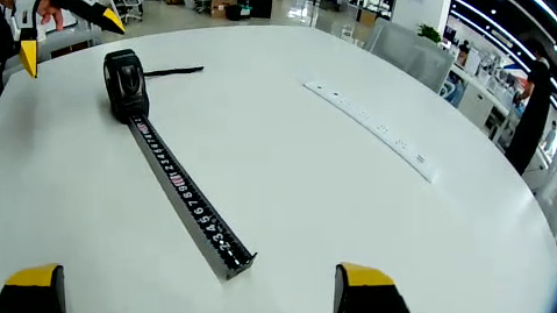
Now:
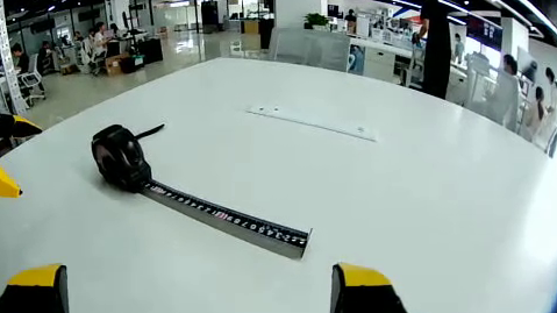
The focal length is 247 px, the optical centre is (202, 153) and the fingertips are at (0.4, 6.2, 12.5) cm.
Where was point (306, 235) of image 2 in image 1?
[248, 257]
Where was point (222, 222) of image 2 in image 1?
[173, 189]
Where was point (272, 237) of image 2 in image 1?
[208, 236]
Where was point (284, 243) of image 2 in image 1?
[215, 251]
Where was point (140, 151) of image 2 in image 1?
[139, 81]
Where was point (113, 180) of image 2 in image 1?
[112, 104]
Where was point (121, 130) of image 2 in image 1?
[129, 56]
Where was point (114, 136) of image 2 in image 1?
[118, 59]
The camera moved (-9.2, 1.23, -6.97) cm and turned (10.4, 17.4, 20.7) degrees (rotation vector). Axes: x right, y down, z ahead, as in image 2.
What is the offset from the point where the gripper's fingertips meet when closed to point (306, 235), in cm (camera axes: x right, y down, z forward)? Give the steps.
Same point in image 1: (248, 257)
Lens distortion: too large to triangulate
Depth: about 22.9 cm
Right of the camera: about 10.8 cm
Down from the camera: about 8.5 cm
Offset = (right, down, depth) - fingertips = (10.8, 8.5, 22.9) - (0.4, 6.2, 12.5) = (10.4, 2.3, 10.4) cm
Is that point where the fingertips would close? no
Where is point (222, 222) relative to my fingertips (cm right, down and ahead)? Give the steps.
Same point in image 1: (173, 189)
Lens distortion: small
Corrected for the turn = (173, 189) rotated by (-10.4, -17.4, -20.7) degrees = (116, 265)
Shift in x = 116 - 222 = -106 px
Pixels from centre = 116 - 202 = -86 px
Depth = (focal length * move right - pixels from centre * move ahead) / shift = (247 * (-9.2) - (-86) * (-6.97)) / (-106) = (-2272.4 - 599.42) / (-106) = -2871.82 / (-106) = 27.1 cm
Right of the camera: about 2.3 cm
Down from the camera: about 7.8 cm
Offset = (right, down, depth) - fingertips = (2.3, 7.8, 27.1) - (0.4, 6.2, 12.5) = (1.9, 1.6, 14.6) cm
Is that point where the fingertips would close? no
